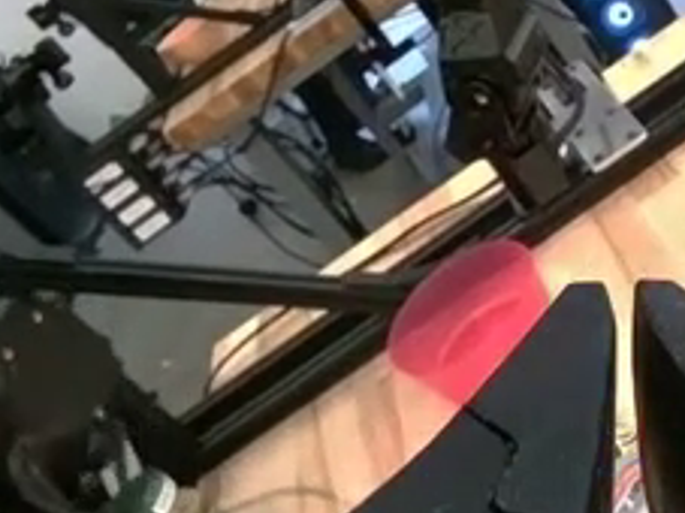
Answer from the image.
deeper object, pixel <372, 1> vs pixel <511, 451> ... Pixel <372, 1>
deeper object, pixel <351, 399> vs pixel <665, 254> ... Pixel <351, 399>
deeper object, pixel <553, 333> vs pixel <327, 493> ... Pixel <327, 493>
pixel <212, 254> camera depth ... 200 centimetres
